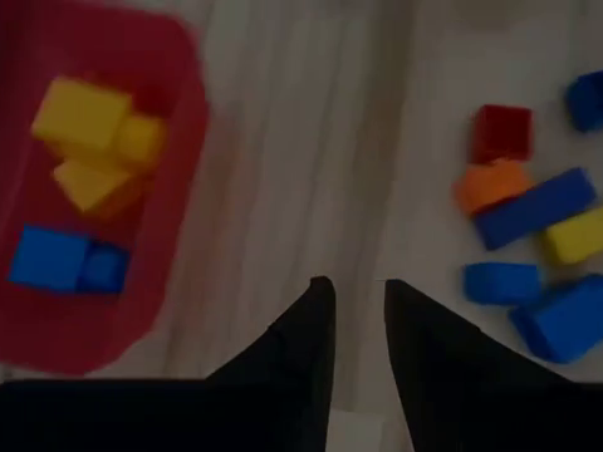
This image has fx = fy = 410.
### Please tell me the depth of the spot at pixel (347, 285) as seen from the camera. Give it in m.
~0.257 m

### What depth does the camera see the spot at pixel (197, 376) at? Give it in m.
~0.252 m

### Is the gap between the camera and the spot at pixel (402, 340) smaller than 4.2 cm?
No

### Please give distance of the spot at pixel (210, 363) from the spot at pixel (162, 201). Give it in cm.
~10.4 cm

